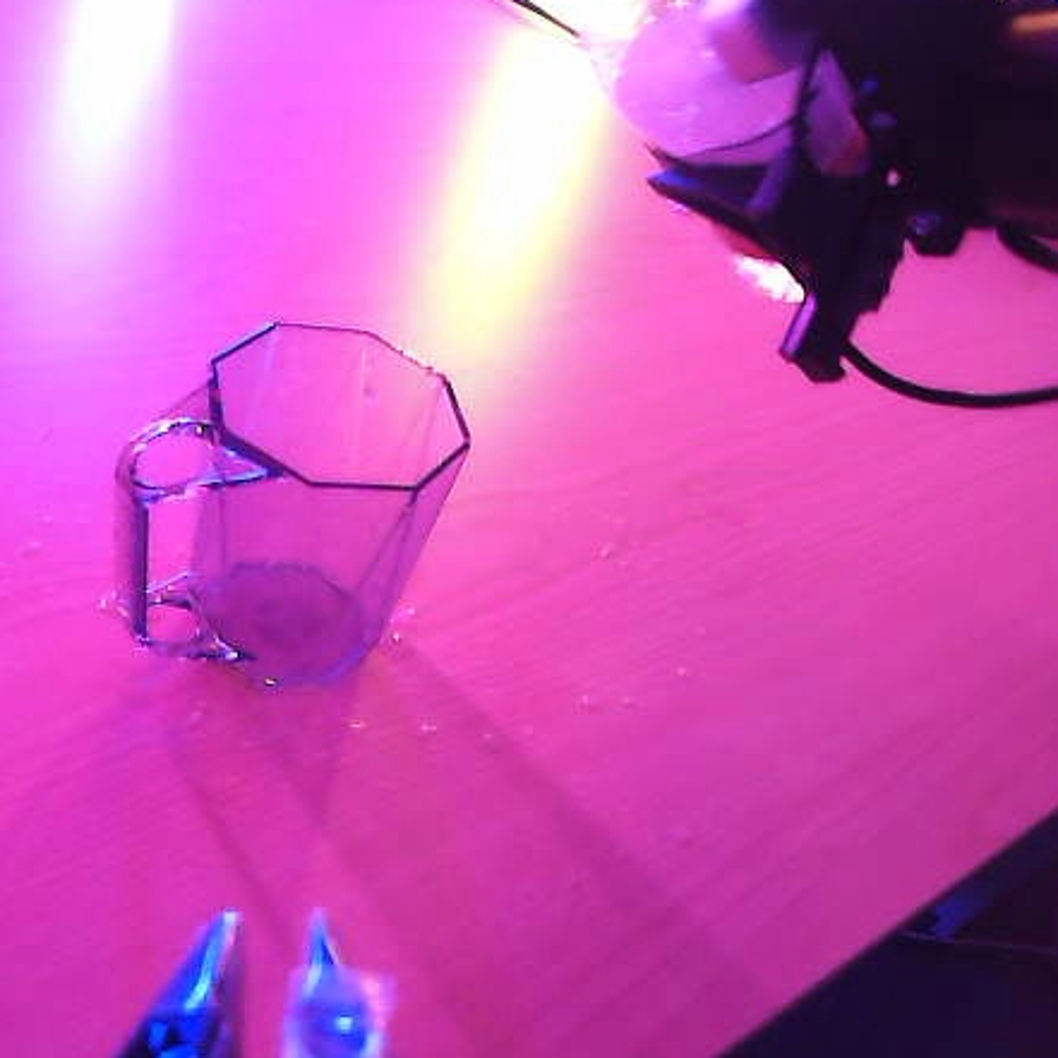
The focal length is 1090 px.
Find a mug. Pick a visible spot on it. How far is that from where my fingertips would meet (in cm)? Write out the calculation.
Where the fingertips would meet: at (273, 962), depth ≈ 9.5 cm
Mug: at (281, 493), depth ≈ 30.8 cm
Forward = object depth - fingertip depth = 30.8 - 9.5 = 21.3 cm
Right of the fingertips ≈ -1.9 cm
Down from the fingertips ≈ -4.7 cm
Straight-line distance = √(forward² + right² + down²) = √(21.3² + (-1.9)² + (-4.7)²) = 21.9 cm
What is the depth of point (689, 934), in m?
0.348
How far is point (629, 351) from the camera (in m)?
0.607
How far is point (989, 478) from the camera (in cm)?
59.5
